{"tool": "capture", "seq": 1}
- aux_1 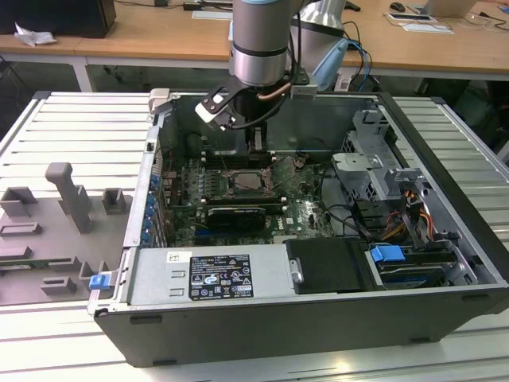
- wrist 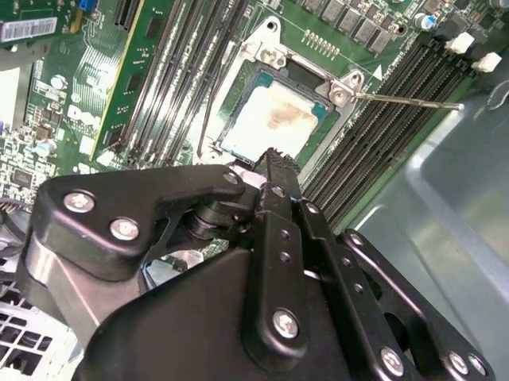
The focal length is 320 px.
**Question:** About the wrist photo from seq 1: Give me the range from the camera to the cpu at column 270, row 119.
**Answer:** 7.2 inches

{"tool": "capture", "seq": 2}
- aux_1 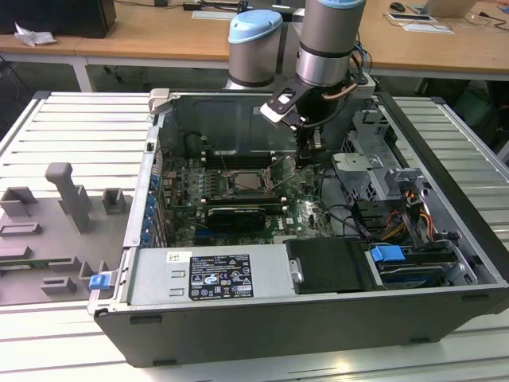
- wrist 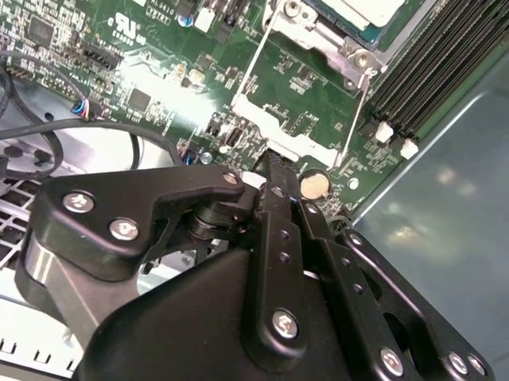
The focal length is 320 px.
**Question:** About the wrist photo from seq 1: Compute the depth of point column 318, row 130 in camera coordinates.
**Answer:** 7.7 inches

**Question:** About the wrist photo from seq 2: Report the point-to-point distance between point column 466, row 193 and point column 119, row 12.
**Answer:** 8.0 inches

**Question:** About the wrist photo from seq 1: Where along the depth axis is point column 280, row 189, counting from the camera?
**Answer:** 5.0 inches

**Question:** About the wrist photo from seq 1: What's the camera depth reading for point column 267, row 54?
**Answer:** 6.6 inches

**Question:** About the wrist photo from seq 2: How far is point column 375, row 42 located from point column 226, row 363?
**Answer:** 6.6 inches

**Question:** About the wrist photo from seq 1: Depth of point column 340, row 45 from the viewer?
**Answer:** 6.7 inches

